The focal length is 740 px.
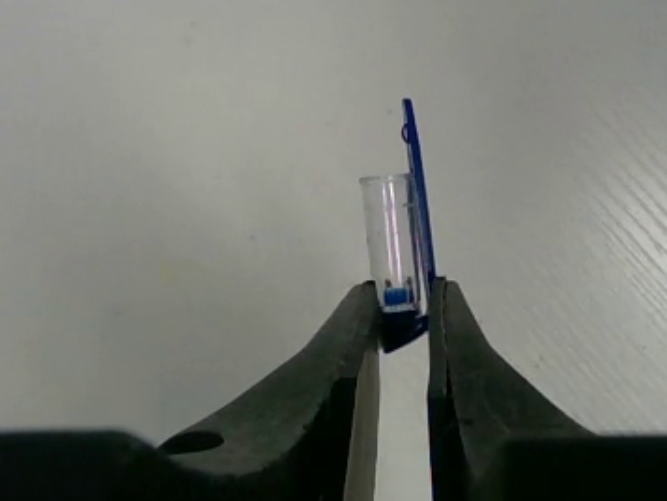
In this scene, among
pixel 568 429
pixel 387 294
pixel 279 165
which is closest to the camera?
pixel 568 429

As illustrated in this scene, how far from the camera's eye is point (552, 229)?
0.235 m

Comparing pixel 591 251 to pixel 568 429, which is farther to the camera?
pixel 591 251

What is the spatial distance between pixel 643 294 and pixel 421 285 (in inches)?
4.55

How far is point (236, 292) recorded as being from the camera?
25.3 centimetres

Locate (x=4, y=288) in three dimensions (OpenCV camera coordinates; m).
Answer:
(-0.110, 0.012, 0.267)

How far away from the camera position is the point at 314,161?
0.250 m

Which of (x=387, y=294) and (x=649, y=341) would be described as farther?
(x=649, y=341)

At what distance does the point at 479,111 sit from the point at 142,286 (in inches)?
4.99

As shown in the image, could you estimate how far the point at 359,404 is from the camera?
102mm

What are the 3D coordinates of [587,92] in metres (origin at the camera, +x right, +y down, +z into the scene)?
(0.084, -0.052, 0.234)

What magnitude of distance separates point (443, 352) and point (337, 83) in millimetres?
162

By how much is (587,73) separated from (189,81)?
13.5cm

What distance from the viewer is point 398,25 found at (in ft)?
0.807

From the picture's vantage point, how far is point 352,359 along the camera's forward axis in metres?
0.104

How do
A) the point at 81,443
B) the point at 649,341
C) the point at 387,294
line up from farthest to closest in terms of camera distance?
the point at 649,341, the point at 387,294, the point at 81,443

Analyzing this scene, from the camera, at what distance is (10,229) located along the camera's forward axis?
0.268 meters

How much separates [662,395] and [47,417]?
20.2cm

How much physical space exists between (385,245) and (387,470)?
118 mm

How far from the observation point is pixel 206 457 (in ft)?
0.233

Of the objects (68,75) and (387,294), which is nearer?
(387,294)

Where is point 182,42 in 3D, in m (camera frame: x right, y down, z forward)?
(-0.052, -0.072, 0.259)

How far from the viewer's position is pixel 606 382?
0.755 feet
